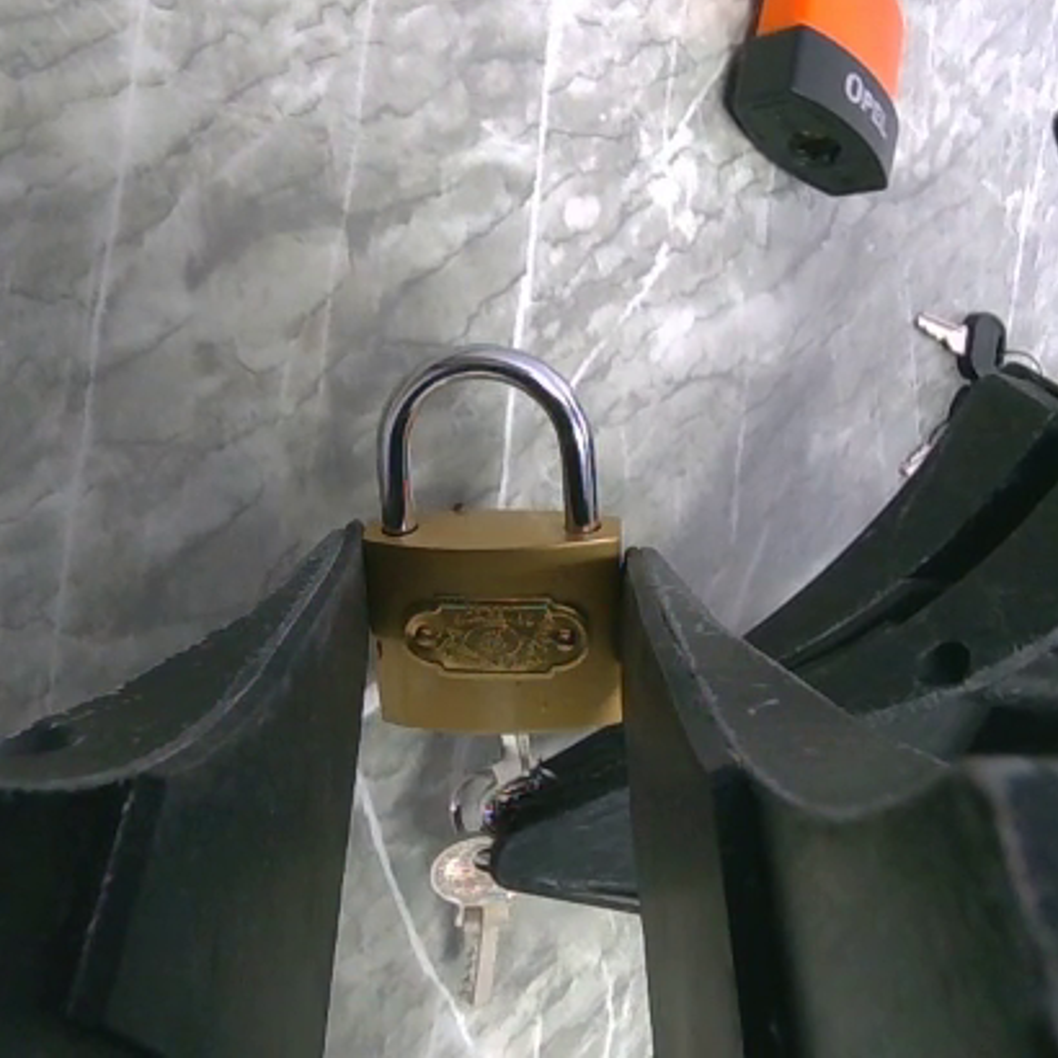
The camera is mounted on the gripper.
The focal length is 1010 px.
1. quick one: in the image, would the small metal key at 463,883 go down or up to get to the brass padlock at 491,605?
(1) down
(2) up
2
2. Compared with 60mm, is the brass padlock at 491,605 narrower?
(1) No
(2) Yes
2
